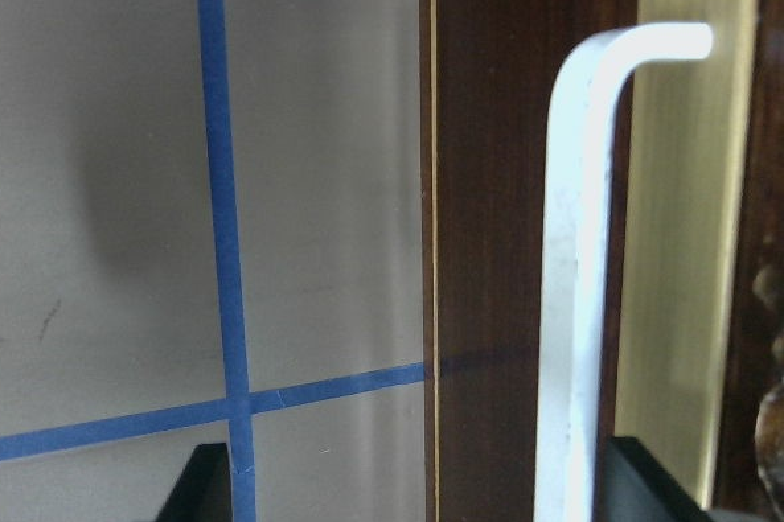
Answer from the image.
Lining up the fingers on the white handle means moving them 3.3 cm to the right and 9.3 cm up.
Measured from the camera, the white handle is 12.1 cm away.
